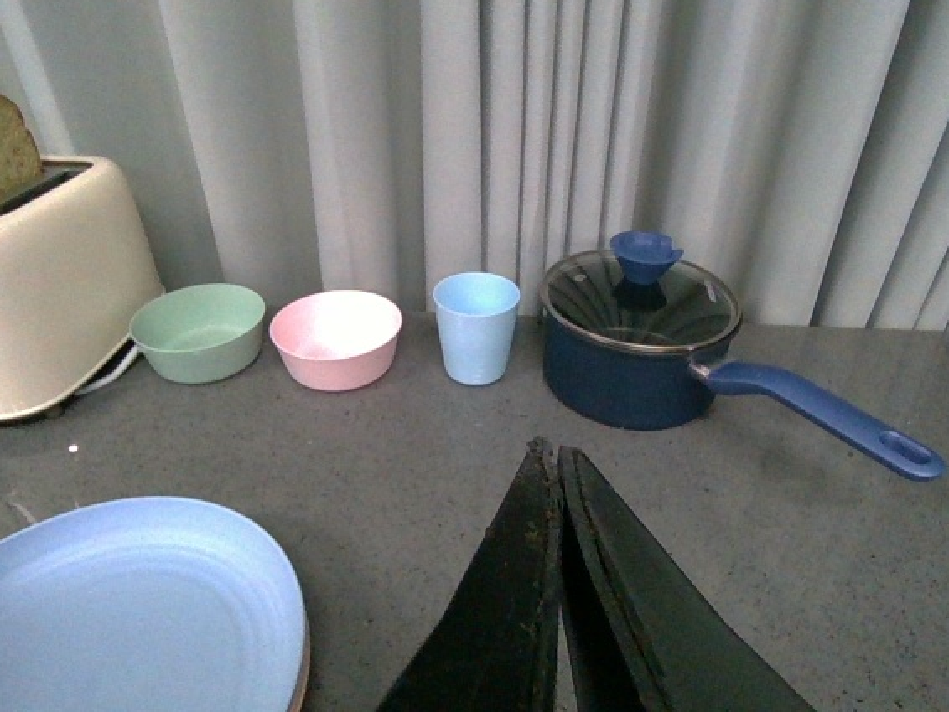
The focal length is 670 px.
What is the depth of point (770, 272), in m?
0.702
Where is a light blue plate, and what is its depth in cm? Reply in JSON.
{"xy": [153, 603], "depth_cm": 38.5}
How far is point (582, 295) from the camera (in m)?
0.569
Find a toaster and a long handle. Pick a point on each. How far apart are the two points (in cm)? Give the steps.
Toaster: pixel (52, 272), depth ~ 53.2 cm
Long handle: pixel (872, 436), depth ~ 40.9 cm
Difference in the image plane ~ 59.7 cm
Depth difference = 53.2 - 40.9 = 12.3 cm
Straight-line distance = sqrt(difference in the image plane**2 + depth difference**2) = sqrt(59.7**2 + 12.3**2) = 61.0 cm
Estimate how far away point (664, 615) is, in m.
0.066
